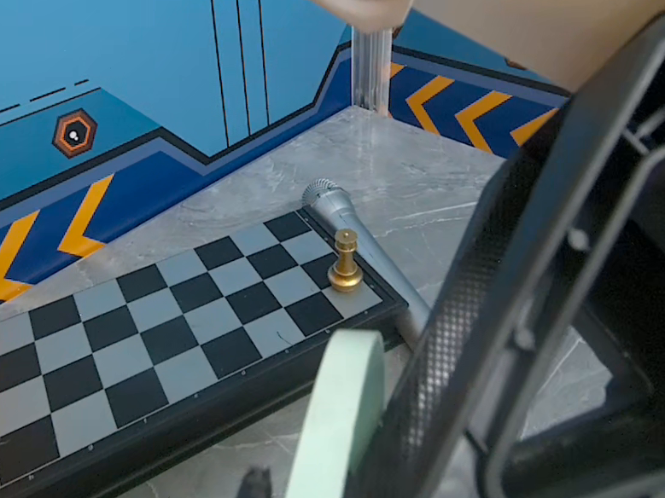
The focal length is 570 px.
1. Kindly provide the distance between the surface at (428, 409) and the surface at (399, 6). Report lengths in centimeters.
7.9 cm.
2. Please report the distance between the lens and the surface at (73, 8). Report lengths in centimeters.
49.2 cm.
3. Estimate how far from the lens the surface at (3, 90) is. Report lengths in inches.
18.6 in.
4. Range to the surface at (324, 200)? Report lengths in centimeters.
56.9 cm.
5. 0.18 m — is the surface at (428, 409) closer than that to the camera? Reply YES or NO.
YES.
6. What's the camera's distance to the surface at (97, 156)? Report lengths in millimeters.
573 mm.
